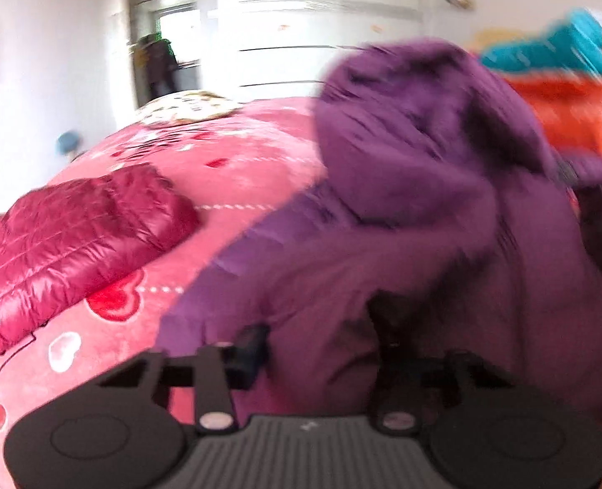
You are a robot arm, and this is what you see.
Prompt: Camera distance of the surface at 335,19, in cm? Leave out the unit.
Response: 197

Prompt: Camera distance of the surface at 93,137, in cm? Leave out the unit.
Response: 202

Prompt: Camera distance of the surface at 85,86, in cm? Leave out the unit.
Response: 181

